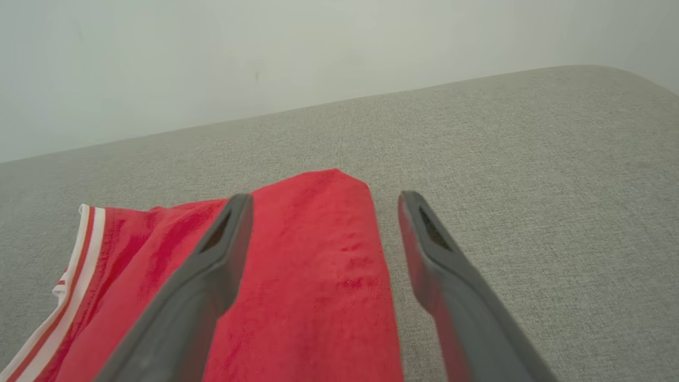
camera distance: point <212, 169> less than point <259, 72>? Yes
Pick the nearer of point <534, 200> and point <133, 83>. Point <534, 200> is closer to the camera.
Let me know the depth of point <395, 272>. Looks like 224mm.
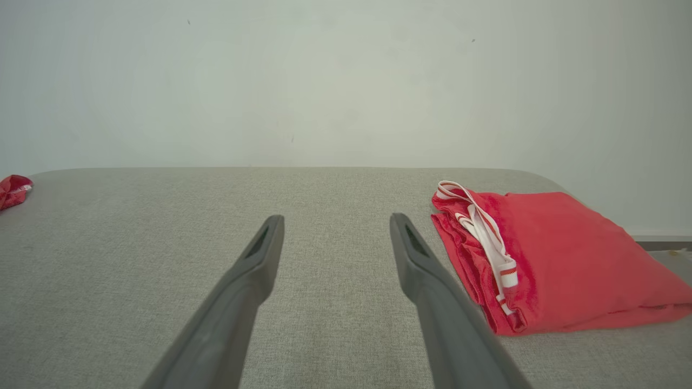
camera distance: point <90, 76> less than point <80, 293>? No
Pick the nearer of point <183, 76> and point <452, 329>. Point <452, 329> is closer to the camera.
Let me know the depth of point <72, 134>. Looks like 648mm.
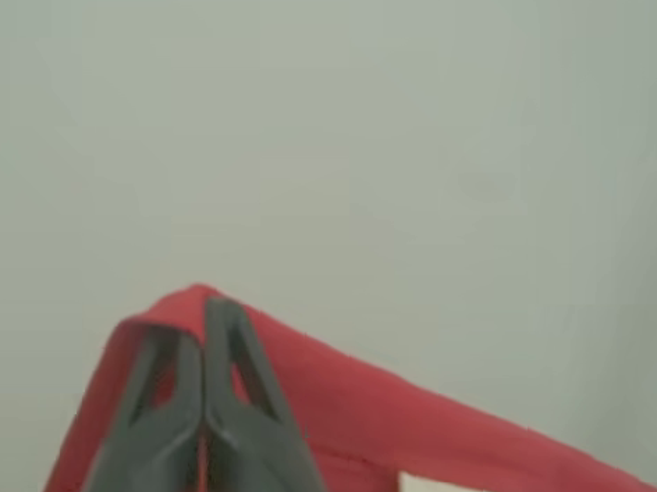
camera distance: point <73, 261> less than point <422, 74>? Yes
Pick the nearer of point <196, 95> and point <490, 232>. Point <196, 95> is closer to the camera.
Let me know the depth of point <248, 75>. Looks like 426mm.
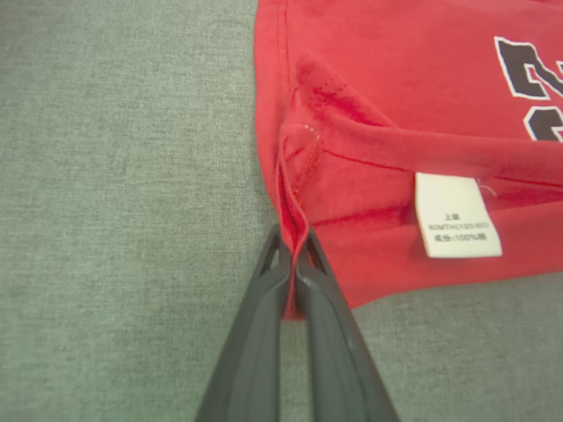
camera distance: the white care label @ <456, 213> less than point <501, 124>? Yes
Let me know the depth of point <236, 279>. Looks like 105mm.
